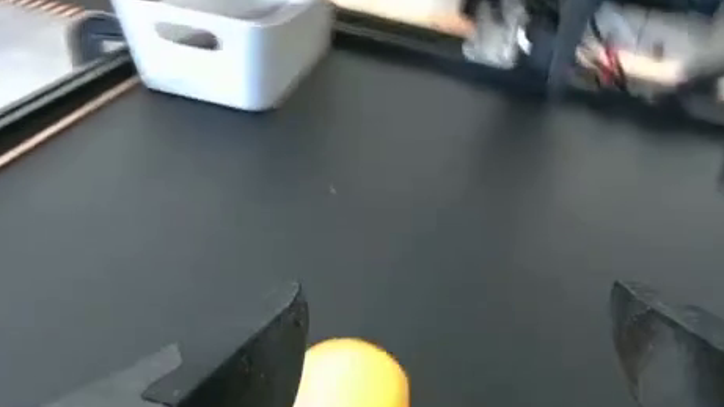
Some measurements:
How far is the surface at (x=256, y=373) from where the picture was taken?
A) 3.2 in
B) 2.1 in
A
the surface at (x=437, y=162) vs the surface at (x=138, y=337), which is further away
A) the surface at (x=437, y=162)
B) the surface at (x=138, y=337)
A
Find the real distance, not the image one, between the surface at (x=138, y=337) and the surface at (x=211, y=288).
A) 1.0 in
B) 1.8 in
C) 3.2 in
B
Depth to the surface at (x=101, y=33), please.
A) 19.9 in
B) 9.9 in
A
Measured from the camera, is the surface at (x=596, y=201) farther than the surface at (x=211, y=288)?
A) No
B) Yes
B
